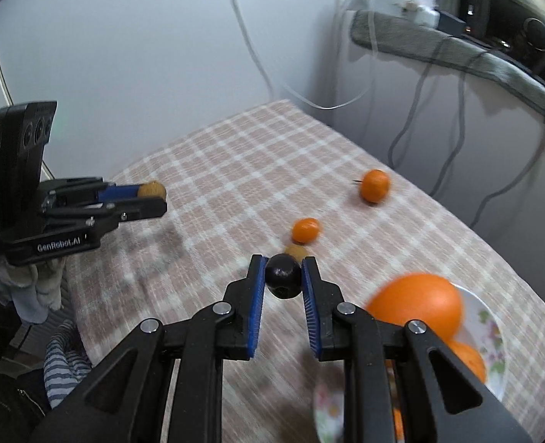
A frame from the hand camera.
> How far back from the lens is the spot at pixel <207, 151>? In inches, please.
13.4 in
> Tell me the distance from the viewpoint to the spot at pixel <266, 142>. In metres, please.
0.344 m
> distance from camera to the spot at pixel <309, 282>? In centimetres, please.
10.0 cm
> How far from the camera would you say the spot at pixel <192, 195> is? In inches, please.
11.2 in
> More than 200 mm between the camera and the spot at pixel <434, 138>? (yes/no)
Yes
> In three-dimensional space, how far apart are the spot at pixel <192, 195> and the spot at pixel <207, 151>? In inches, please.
3.7 in
